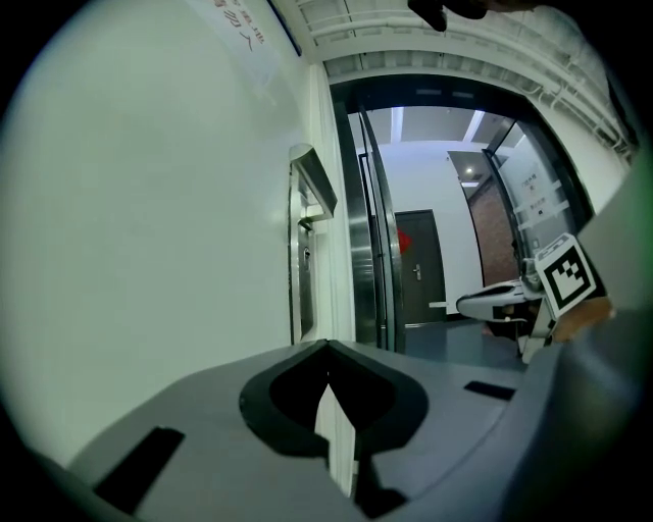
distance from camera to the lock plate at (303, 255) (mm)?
Around 228 mm.
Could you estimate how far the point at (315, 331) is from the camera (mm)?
Around 254 mm.
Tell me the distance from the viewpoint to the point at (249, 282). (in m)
Around 0.138 m.
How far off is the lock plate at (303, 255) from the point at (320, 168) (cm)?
Around 12.3 cm.
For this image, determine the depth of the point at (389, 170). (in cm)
Around 323.1 cm.
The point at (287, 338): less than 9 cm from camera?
Nope.
